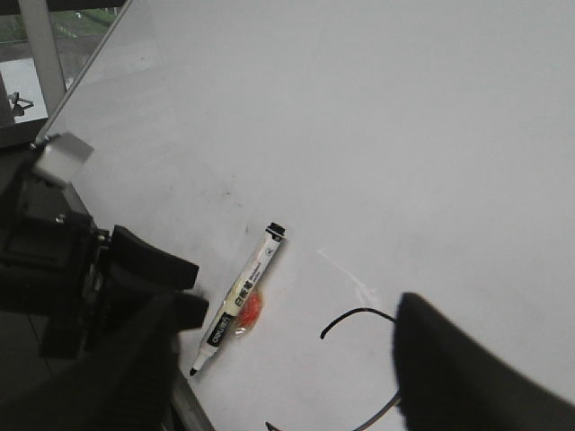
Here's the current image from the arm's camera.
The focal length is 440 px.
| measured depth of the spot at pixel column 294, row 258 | 351 mm |
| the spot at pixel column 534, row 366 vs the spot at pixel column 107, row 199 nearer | the spot at pixel column 534, row 366 |
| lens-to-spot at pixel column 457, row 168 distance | 294 mm |
